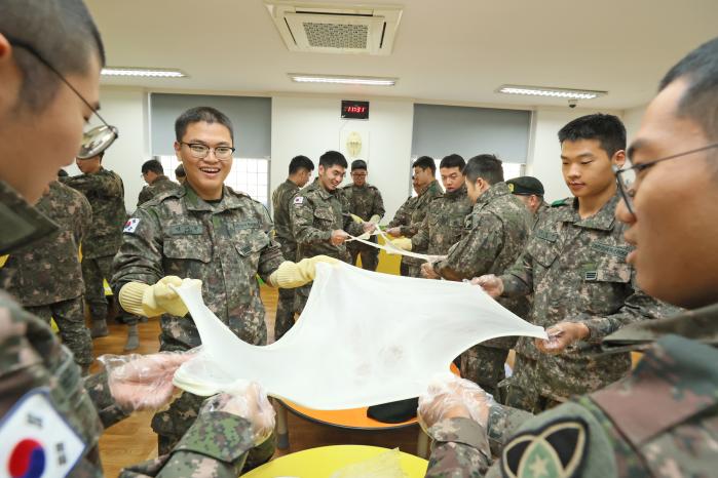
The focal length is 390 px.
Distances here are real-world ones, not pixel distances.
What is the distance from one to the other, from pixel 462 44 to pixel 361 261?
9.36ft

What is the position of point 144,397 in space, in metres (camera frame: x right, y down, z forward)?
(-0.51, 0.38, 0.92)

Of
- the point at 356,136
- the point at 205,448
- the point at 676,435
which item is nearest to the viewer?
the point at 676,435

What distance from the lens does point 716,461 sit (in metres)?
0.34

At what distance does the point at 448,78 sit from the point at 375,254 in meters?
2.46

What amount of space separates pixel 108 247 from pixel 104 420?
133 inches

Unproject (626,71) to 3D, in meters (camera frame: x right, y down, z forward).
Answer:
(3.03, -1.90, 4.39)

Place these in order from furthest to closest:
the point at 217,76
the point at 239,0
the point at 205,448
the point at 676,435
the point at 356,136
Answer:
the point at 356,136 > the point at 217,76 > the point at 239,0 > the point at 205,448 > the point at 676,435

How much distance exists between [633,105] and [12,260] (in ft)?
25.6

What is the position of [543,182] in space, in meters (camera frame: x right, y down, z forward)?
(3.13, -0.96, 6.57)

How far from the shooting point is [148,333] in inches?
152

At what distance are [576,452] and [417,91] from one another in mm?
5888

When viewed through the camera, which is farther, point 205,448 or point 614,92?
point 614,92

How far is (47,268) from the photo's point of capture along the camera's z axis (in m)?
2.49

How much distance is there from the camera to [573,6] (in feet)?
9.52

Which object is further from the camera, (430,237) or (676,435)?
(430,237)

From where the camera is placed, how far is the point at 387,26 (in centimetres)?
333

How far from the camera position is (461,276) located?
2578mm

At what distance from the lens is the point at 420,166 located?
188 inches

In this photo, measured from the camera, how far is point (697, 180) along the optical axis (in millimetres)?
526

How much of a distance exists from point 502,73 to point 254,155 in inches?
151

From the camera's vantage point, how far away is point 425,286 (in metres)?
1.55
